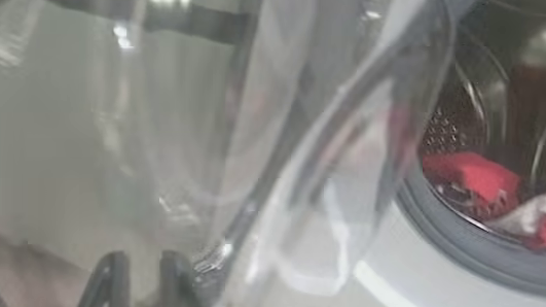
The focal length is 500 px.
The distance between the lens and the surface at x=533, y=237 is 59.5 cm.
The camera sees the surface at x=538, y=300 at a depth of 54.4 cm.
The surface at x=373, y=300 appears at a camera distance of 57.5 cm.
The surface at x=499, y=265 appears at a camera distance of 54.7 cm.
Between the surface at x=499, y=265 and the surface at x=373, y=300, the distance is 12.5 cm.
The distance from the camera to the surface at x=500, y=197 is 60.6 cm.
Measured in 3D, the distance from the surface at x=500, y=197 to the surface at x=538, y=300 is 11.6 cm.
